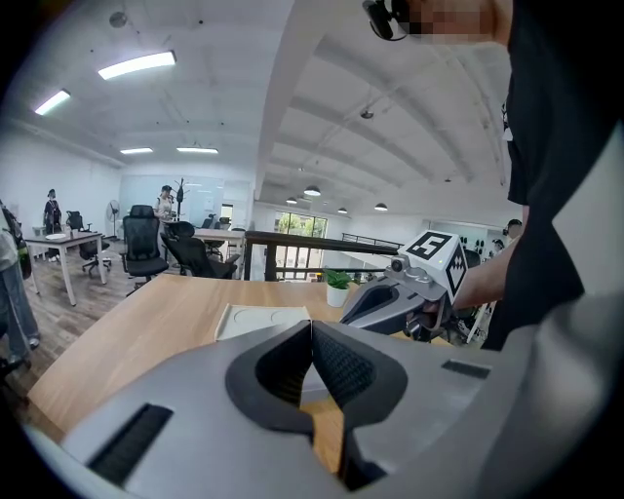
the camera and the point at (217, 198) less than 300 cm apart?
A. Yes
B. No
B
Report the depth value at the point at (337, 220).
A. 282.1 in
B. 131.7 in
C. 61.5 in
A
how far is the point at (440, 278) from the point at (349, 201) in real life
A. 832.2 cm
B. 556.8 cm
A
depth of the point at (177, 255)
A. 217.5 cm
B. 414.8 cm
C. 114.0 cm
C
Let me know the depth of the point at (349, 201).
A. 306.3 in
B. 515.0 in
A
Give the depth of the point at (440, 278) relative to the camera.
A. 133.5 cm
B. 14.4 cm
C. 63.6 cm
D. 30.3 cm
B
